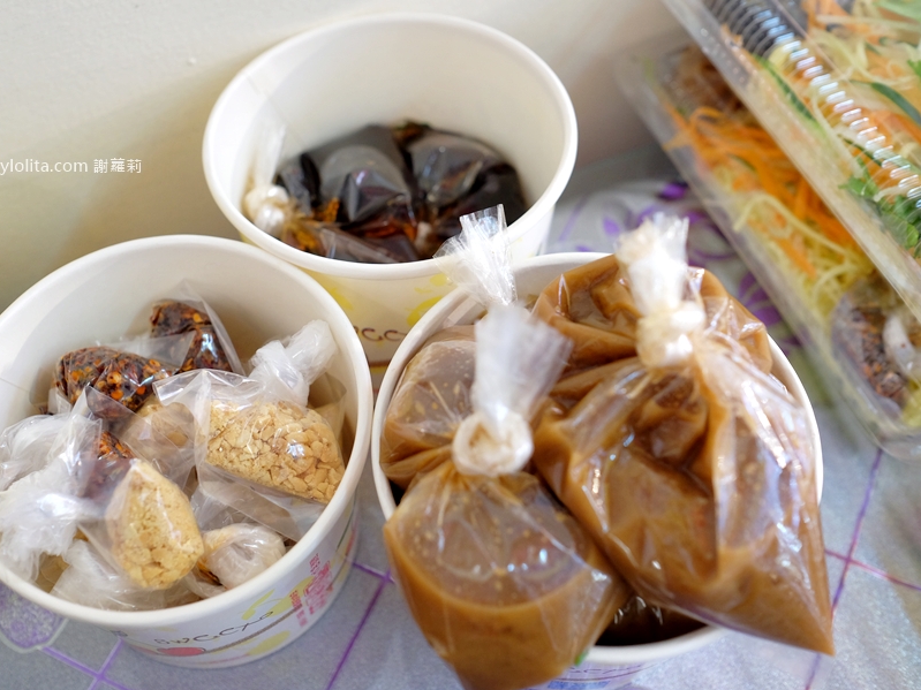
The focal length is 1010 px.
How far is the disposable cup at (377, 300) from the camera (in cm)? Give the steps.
Edge pixels: (253, 245), (526, 46)
Actual size ≈ 14.2 cm
Size in pixels = √((526 - 253)² + (245 - 46)²) = 338 px
Depth = focal length × actual size / size in pixels = 1010 × 14.2 / 338 = 42.4 cm
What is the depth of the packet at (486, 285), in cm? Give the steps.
Edge pixels: (475, 213), (404, 488)
Actual size ≈ 9.1 cm
Size in pixels = √((475 - 404)² + (488 - 213)²) = 284 px
Depth = focal length × actual size / size in pixels = 1010 × 9.1 / 284 = 32.4 cm
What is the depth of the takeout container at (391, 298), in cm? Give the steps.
Edge pixels: (245, 241), (520, 43)
Actual size ≈ 14.3 cm
Size in pixels = √((520 - 245)² + (241 - 43)²) = 339 px
Depth = focal length × actual size / size in pixels = 1010 × 14.3 / 339 = 42.6 cm
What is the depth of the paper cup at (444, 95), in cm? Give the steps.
Edge pixels: (262, 250), (534, 53)
Actual size ≈ 14.1 cm
Size in pixels = √((534 - 262)² + (250 - 53)²) = 336 px
Depth = focal length × actual size / size in pixels = 1010 × 14.1 / 336 = 42.4 cm
